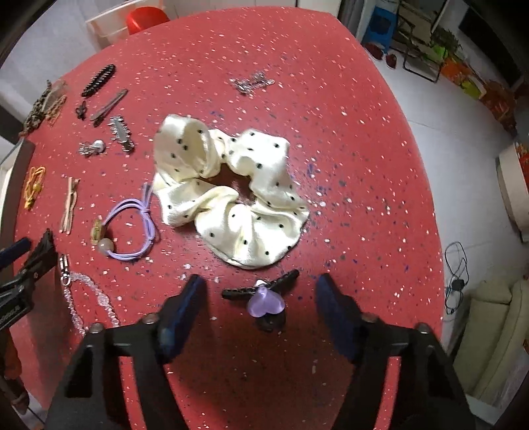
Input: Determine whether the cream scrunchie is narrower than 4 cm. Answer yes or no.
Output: no
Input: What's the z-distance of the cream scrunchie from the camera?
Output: around 10.8 cm
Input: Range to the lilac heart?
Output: around 9.7 cm
